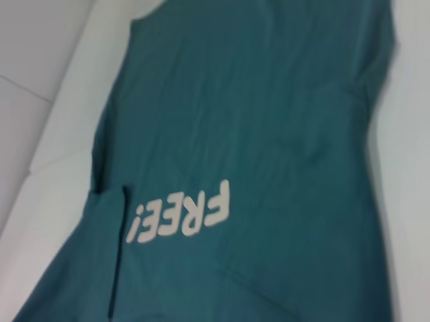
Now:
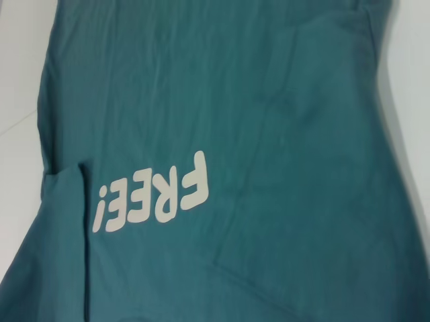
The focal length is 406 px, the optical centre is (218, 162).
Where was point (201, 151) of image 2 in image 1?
[226, 180]
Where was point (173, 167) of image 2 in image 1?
[202, 192]
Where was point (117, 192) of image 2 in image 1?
[152, 210]
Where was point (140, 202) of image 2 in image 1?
[170, 219]
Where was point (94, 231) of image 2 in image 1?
[127, 241]
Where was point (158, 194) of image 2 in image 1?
[186, 213]
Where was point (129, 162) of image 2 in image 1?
[165, 186]
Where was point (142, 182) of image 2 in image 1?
[174, 203]
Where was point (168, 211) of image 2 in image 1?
[193, 227]
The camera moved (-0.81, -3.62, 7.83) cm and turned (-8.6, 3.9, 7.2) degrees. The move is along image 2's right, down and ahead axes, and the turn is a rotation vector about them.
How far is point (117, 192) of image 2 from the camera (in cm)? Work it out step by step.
In image 1: (152, 210)
Lens distortion: small
Without the rotation = (152, 210) rotated by (8.6, -3.9, -7.2) degrees = (127, 159)
Shift in y = 159 - 192 = -33 px
Pixels from centre = 159 - 162 = -3 px
Depth = (focal length * move down - pixels from centre * move ahead) / shift = (406 * (-3.62) - (-3) * 7.83) / (-33) = (-1469.72 - (-23.49)) / (-33) = -1446.23 / (-33) = 43.8 cm
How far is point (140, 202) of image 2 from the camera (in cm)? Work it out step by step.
In image 1: (170, 219)
Lens distortion: small
Without the rotation = (170, 219) rotated by (8.6, -3.9, -7.2) degrees = (146, 165)
Shift in y = 165 - 202 = -37 px
Pixels from centre = 165 - 162 = 3 px
Depth = (focal length * move down - pixels from centre * move ahead) / shift = (406 * (-3.62) - 3 * 7.83) / (-37) = (-1469.72 - 23.49) / (-37) = -1493.21 / (-37) = 40.4 cm
